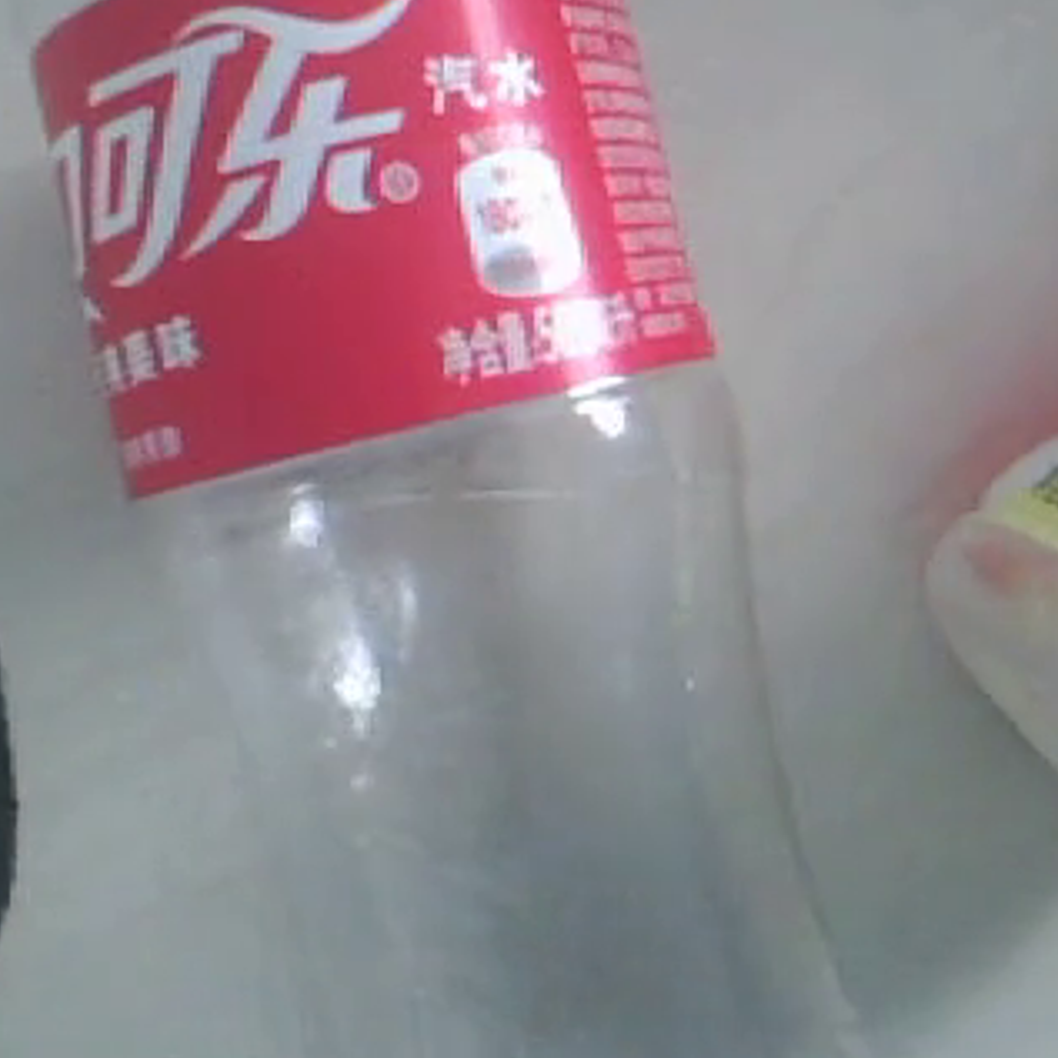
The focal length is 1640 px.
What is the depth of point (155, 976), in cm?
19.7
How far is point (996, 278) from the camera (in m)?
0.221
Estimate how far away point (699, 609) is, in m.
0.211
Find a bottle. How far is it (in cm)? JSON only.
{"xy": [422, 408], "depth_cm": 14.8}
